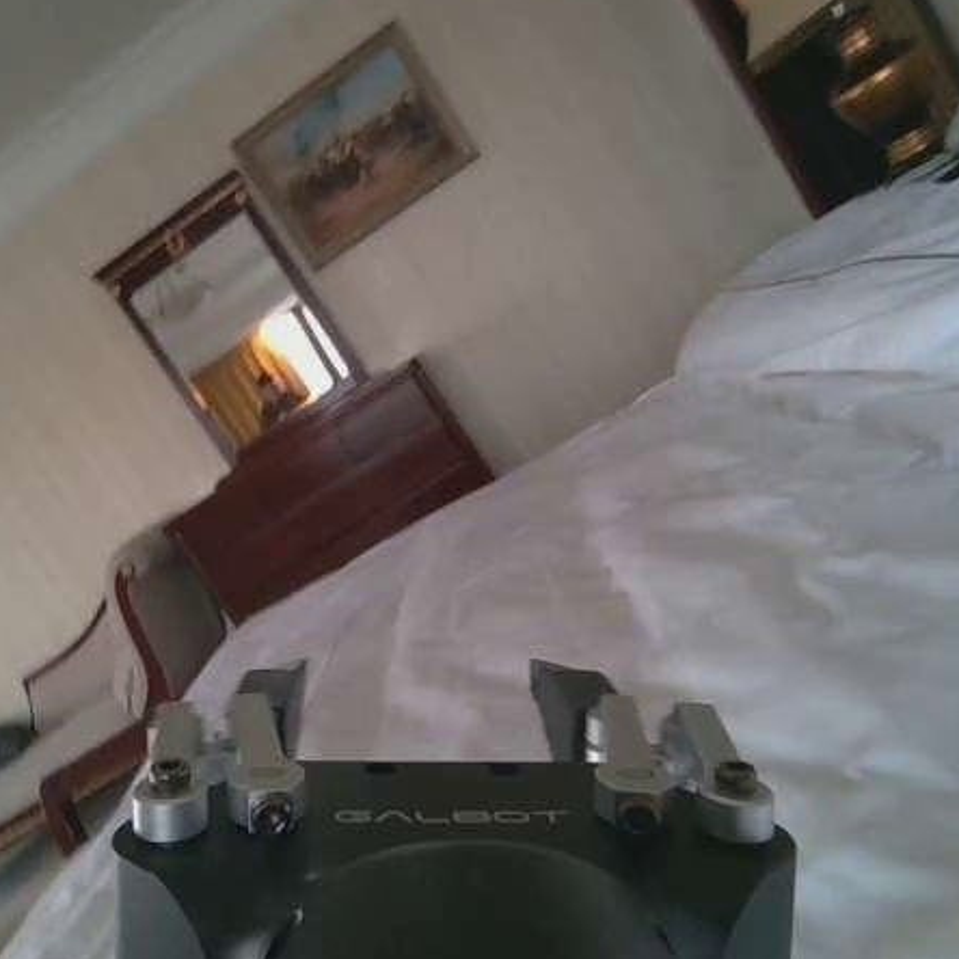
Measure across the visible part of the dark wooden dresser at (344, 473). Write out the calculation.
Physical size: about 112.5 cm
Edges: (192, 560), (450, 414)
Size in the image = sqrt((450 - 192)^2 + (560 - 414)^2) = 296 px
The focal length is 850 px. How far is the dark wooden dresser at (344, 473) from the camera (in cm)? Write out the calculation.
Depth = focal length * physical size / size in the image = 850 * 112.5 / 296 = 323.1 cm
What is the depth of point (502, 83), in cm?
326.4
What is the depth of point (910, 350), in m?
0.787
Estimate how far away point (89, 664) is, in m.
3.708
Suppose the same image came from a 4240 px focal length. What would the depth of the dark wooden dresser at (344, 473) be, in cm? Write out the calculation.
Depth = focal length * physical size / size in the image = 4240 * 112.5 / 296 = 1611.5 cm
